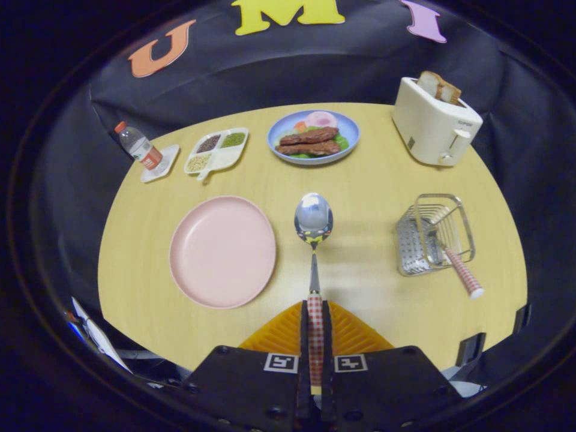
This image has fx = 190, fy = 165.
Range to the surface at [351, 304]? Answer in centimeters. Return JSON.
Answer:
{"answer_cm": 24.6}
Between the surface at [291, 311] and the surface at [372, 168], how far is it? Answer in centimeters. Return JSON.
Answer:
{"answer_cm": 34.6}
In terms of distance from the camera, by what margin does the surface at [432, 290] exceed the surface at [351, 326]? Answer in centimeters. Return JSON.
Answer:
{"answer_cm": 12.7}
Which of the two, the surface at [291, 311] or the surface at [404, 162], is further from the camera? Return JSON.
Answer:
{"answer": "surface at [404, 162]"}
